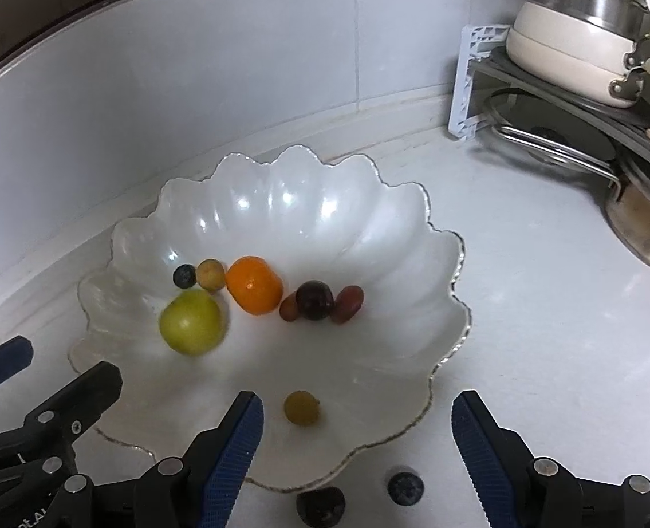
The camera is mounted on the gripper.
[request] Is the camera closer to the small yellow-brown round fruit @ column 301, row 408 than to the point at column 154, row 503?
a. Yes
b. No
[reply] b
[request] Measure the straight-line distance from the white speckled bench @ column 553, row 342 to the small yellow-brown round fruit @ column 301, row 408.
a. 0.21 m
b. 0.10 m
c. 0.05 m
d. 0.43 m
[reply] a
[request] What's the camera's distance to the dark purple round fruit @ column 314, row 299?
a. 0.11 m
b. 0.16 m
c. 0.25 m
[reply] c
[request] Tell me whether the point at column 628, row 119 is closer to the camera than the point at column 547, row 436.
a. No
b. Yes
[reply] a
[request] What's the front-to-back distance from the point at column 425, row 251 to the point at column 538, row 110, relative to the camera?
a. 0.19 m
b. 0.66 m
c. 0.35 m
[reply] a
